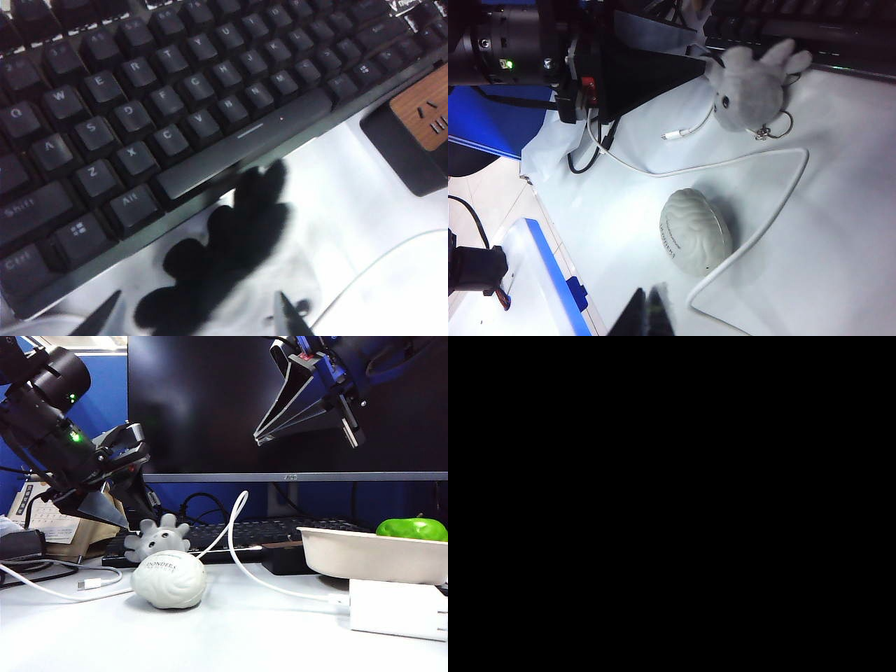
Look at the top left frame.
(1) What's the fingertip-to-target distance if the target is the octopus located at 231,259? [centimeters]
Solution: The distance from the fingertips to the octopus located at 231,259 is 9 centimeters.
